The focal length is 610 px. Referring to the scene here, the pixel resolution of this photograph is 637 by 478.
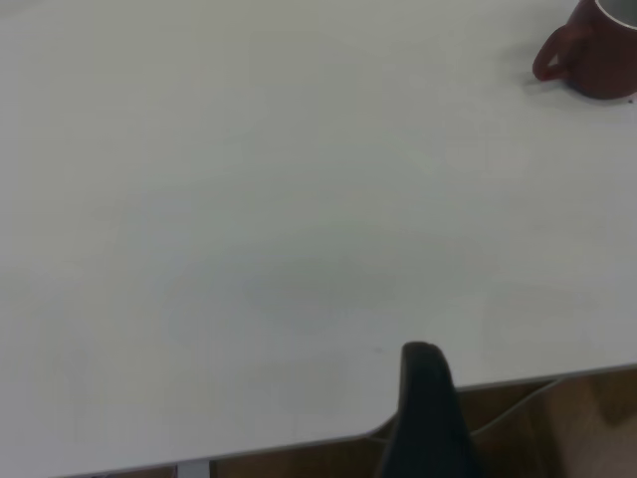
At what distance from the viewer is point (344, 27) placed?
620 millimetres

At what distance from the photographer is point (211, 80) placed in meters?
0.592

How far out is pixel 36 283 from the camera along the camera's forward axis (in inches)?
19.79

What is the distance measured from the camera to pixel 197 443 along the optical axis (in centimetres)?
44.9

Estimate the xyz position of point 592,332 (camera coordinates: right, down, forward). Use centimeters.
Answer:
(21.0, 6.7, 48.3)

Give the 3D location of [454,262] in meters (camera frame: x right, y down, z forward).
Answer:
(0.108, 0.013, 0.509)

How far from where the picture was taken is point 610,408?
1235 millimetres

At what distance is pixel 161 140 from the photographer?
0.562 meters

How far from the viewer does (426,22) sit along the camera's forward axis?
24.49 inches

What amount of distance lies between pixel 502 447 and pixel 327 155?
2.889 ft

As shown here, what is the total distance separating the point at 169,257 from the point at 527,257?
299 mm

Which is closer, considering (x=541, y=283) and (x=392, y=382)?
(x=392, y=382)

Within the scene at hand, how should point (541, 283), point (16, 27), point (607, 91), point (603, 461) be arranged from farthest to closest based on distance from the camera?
point (603, 461) > point (16, 27) > point (607, 91) > point (541, 283)

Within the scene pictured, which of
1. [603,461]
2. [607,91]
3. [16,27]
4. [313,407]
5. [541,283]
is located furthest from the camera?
[603,461]

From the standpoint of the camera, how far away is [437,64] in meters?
0.600

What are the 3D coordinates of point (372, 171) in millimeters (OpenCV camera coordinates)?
(43, -67, 548)

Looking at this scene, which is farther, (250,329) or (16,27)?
(16,27)

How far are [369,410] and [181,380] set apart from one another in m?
0.145

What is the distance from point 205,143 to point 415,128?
0.638 feet

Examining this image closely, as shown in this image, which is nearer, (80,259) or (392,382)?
(392,382)

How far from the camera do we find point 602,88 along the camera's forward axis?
565 millimetres

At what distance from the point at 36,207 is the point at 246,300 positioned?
0.672ft

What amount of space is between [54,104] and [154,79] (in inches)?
3.76
